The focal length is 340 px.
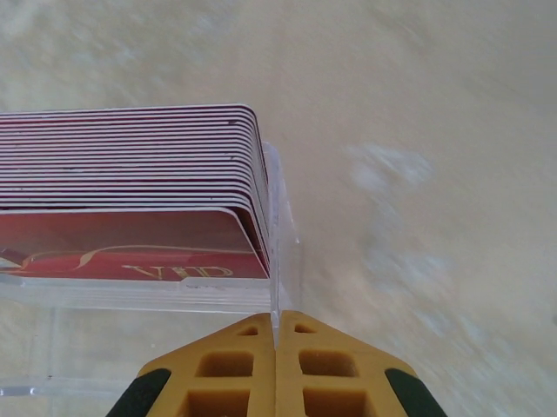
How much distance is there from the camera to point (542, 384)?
12.1cm

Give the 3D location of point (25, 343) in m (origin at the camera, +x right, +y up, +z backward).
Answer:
(-0.119, -0.065, -0.161)

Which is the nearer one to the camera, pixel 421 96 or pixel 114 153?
pixel 114 153

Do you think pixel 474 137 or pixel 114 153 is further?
pixel 474 137

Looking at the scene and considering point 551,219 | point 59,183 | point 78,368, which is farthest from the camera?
point 78,368

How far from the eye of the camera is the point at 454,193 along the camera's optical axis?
131 mm

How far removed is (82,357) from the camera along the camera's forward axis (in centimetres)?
15.5

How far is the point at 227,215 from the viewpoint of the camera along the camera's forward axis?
0.066 m

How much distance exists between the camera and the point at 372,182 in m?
0.137

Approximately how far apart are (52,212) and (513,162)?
14.8cm

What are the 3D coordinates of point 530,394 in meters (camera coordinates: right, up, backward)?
(0.090, -0.067, -0.121)

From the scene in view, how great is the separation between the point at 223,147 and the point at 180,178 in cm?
1.1

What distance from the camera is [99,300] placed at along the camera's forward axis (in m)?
0.149

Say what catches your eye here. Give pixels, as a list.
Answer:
- case [278,226]

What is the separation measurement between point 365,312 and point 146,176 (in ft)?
0.333

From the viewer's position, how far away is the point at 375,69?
0.462 feet

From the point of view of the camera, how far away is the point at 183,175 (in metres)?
0.067

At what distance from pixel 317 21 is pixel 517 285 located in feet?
0.433
